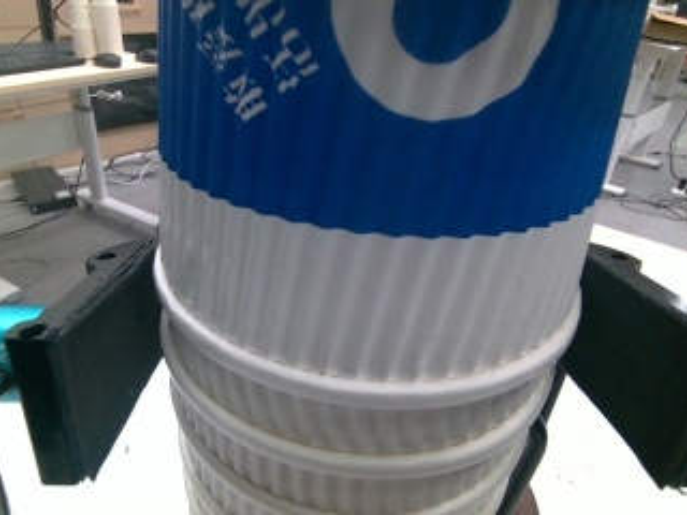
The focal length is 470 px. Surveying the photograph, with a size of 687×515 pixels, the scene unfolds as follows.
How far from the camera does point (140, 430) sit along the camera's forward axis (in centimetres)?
28.5

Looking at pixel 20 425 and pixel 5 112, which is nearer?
pixel 20 425

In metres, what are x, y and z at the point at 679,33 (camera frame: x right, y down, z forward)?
(1.421, -0.954, 2.067)

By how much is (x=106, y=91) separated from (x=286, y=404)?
2288 mm

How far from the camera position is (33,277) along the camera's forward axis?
144.4 centimetres

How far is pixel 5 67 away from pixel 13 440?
1.266 meters

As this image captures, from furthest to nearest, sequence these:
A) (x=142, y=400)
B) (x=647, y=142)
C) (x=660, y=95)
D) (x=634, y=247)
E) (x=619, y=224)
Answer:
(x=647, y=142)
(x=660, y=95)
(x=619, y=224)
(x=634, y=247)
(x=142, y=400)

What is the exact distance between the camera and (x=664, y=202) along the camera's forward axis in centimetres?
251.1

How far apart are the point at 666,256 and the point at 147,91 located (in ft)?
8.449

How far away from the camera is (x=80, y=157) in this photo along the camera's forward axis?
2.216 meters

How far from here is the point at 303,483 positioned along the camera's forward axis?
2.53 inches

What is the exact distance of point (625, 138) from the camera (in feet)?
8.132

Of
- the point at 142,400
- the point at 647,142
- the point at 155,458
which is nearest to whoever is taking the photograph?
the point at 155,458

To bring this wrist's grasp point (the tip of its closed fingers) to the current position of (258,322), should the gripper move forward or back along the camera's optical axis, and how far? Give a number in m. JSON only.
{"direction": "back", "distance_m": 0.060}

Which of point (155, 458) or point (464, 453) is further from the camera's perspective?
point (155, 458)

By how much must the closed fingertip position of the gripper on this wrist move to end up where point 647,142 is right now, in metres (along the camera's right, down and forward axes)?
(1.985, -0.762, 3.065)

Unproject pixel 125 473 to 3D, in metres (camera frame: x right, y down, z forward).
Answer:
(-0.126, 0.125, 0.259)

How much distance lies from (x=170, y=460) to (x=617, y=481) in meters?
0.269

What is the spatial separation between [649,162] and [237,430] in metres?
3.547

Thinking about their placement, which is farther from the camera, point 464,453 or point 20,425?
point 20,425

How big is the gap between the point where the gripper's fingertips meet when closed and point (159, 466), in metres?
0.219

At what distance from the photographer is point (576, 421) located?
1.080 feet

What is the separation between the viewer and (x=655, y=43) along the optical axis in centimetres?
221.8

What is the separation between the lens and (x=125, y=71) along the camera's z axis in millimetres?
1335

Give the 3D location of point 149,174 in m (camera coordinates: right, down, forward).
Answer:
(-0.985, -0.419, 2.293)

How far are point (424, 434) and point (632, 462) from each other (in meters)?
0.320

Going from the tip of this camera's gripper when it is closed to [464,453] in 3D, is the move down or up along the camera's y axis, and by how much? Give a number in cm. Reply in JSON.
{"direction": "down", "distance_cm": 1.9}
